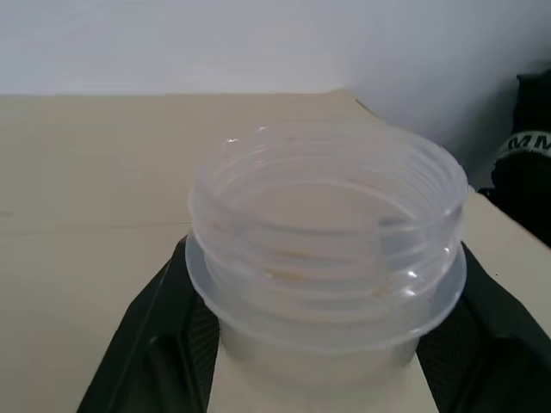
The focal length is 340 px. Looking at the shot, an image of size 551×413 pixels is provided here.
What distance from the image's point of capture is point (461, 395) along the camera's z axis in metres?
0.067

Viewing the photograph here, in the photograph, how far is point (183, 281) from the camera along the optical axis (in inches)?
2.64

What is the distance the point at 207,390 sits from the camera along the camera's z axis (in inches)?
2.78

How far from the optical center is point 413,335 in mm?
62

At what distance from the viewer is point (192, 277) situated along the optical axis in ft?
0.205

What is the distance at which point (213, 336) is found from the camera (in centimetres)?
6.7

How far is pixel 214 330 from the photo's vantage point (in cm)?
6.6

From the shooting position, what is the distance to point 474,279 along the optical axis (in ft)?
0.217

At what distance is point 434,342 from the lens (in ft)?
0.241
